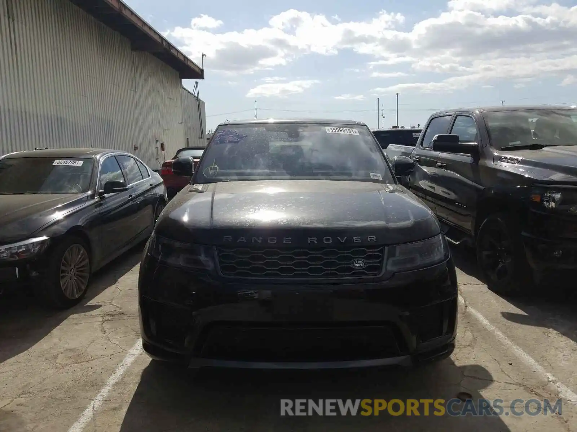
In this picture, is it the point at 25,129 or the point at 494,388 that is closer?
the point at 494,388

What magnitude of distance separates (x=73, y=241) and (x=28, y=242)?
0.51 meters

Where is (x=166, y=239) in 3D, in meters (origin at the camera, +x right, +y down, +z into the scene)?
(-0.71, 0.14, 2.77)

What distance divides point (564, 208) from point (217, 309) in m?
3.12

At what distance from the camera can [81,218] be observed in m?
4.80

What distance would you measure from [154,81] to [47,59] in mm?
9983

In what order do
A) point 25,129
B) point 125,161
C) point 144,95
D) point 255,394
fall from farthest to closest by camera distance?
point 144,95
point 25,129
point 125,161
point 255,394

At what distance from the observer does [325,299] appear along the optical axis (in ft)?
8.07

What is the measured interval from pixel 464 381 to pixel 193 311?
73.2 inches

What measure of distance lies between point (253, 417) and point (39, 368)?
173 cm

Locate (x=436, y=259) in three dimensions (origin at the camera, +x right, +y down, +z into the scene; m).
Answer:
(0.85, 0.25, 2.73)

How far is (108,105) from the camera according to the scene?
15734 mm

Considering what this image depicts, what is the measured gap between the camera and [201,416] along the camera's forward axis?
2.73m

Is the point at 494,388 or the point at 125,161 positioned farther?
the point at 125,161

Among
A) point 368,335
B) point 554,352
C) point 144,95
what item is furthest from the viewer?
point 144,95

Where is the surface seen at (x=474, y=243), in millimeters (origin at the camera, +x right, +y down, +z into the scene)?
(2088, 306, 5348)

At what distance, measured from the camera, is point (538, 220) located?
13.5 ft

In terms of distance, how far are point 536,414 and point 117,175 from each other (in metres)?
5.20

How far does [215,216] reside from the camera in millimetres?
2785

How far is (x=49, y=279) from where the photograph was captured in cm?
423

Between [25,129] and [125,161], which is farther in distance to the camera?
[25,129]

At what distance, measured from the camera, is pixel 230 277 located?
254cm

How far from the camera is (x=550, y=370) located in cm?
328
